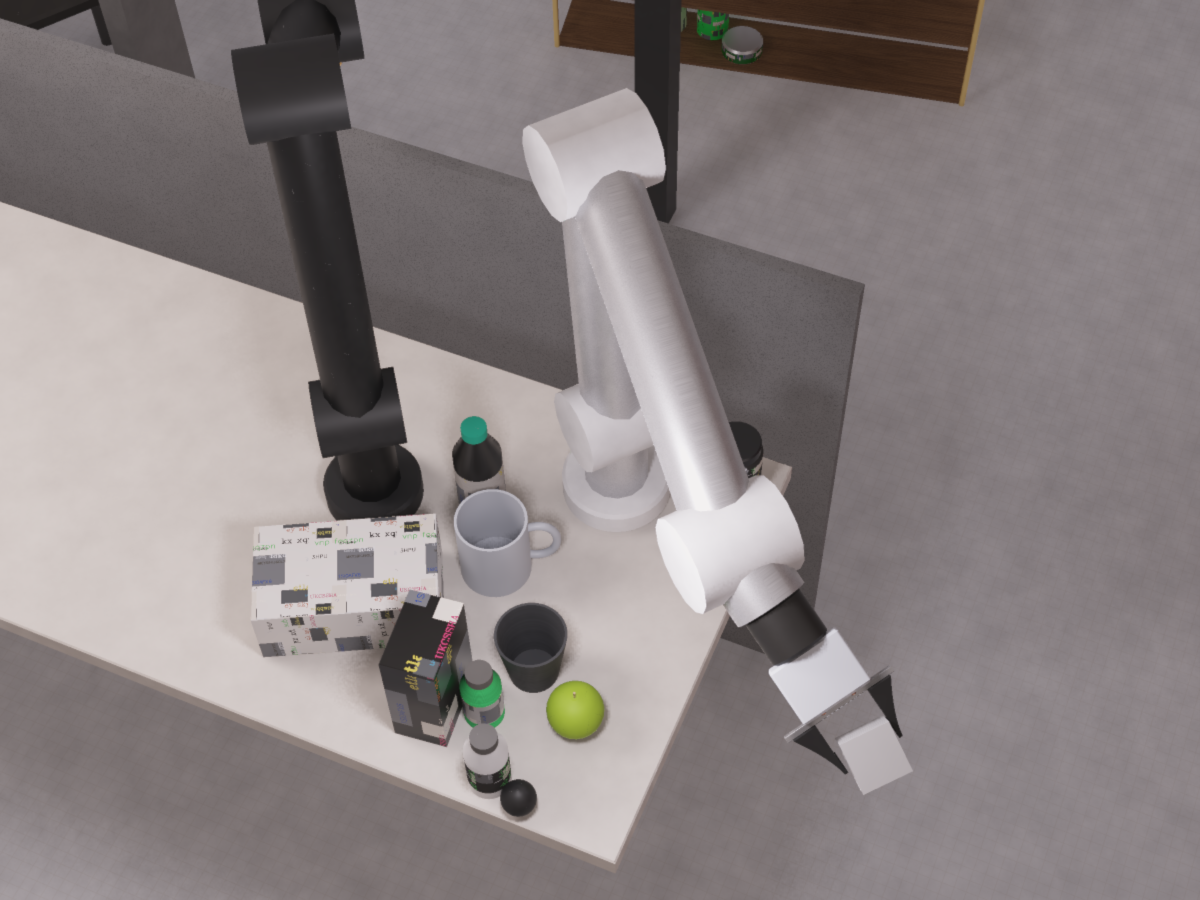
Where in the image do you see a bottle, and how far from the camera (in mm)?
[477,459], 2099 mm

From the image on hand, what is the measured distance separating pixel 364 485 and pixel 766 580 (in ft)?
2.007

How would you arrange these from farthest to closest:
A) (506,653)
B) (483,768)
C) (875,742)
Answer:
(506,653)
(483,768)
(875,742)

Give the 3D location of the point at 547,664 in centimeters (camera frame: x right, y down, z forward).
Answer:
(-5.7, 23.3, 201.0)

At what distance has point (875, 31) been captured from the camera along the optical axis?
12.015 feet

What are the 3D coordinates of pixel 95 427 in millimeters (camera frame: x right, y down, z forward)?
(-626, -28, 2301)

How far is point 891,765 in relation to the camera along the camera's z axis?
173.4 centimetres

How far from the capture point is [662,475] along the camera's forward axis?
220.3 centimetres

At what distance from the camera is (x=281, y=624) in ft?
6.736

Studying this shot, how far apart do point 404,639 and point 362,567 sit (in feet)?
0.547

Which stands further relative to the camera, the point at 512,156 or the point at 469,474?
the point at 512,156

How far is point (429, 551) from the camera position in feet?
6.850

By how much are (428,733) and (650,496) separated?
38.9cm

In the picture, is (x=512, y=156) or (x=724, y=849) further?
(x=512, y=156)

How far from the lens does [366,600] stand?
6.735 feet

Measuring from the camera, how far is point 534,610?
6.745 ft

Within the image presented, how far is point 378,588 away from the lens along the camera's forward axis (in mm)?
2061

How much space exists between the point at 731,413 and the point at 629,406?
0.527 metres
